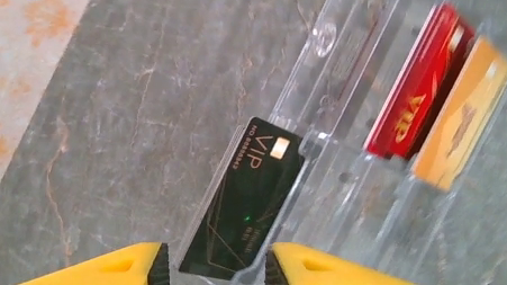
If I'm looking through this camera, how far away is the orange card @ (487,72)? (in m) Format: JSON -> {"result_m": 0.257}
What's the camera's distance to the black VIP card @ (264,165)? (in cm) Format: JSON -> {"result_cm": 23.8}
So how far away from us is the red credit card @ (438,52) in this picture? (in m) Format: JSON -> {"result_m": 0.244}
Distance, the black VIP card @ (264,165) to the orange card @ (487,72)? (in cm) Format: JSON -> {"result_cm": 14.3}
